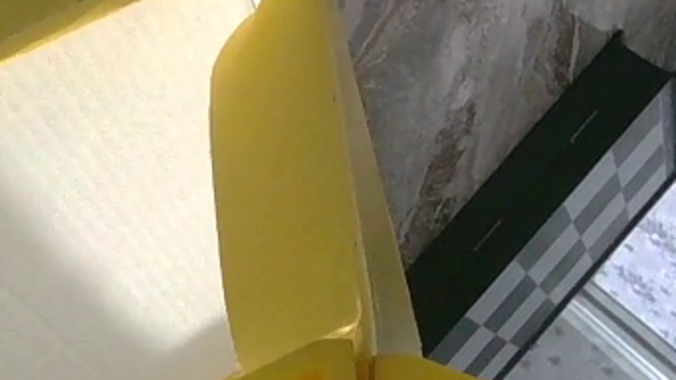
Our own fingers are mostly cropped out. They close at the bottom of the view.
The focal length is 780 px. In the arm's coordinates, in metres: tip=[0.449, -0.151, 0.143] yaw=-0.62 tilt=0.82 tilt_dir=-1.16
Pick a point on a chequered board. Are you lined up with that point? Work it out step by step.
Chequered board: at (558, 260)
Spot straight below the gripper: (33, 33)
Error right in the image ≈ 0.230 m
Error up in the image ≈ -0.334 m
Image right, in the arm's axes = (cos(yaw), sin(yaw)) = (cos(-0.62), sin(-0.62)) = (0.814, -0.581)
Image up, in the arm's axes = (-sin(yaw), cos(yaw)) = (0.581, 0.814)
Move = error right · image right + error up · image up = 0.230 · (0.814, -0.581) + (-0.334) · (0.581, 0.814) = (-0.007, -0.406) m
Goal = tip + move = (0.449, -0.151) + (-0.007, -0.406) = (0.442, -0.557) m
Length of the move = √((-0.007)² + (-0.406)²) = 0.406 m
Lined up (within 0.02 m)? 0.406 ≥ 0.02, so no
